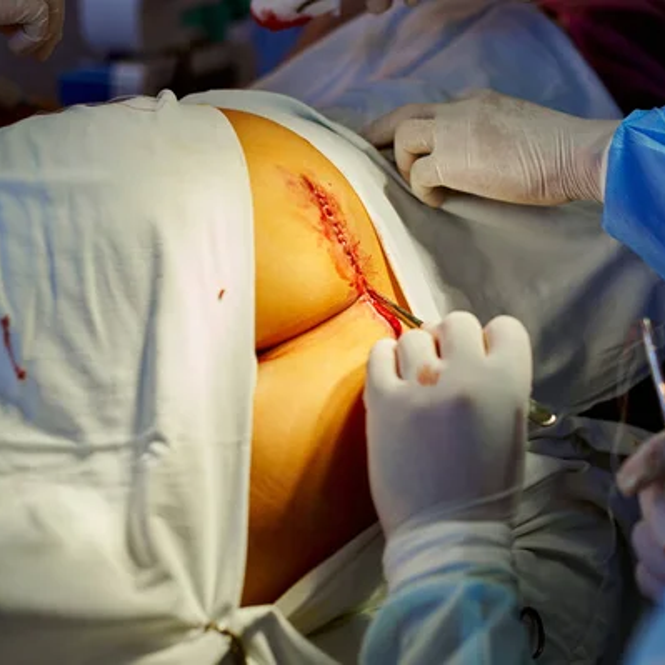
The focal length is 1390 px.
Prompt: Could a parallel gripper set to 6cm close around the white latex glove near (449, 445)? True or false?
Response: False.

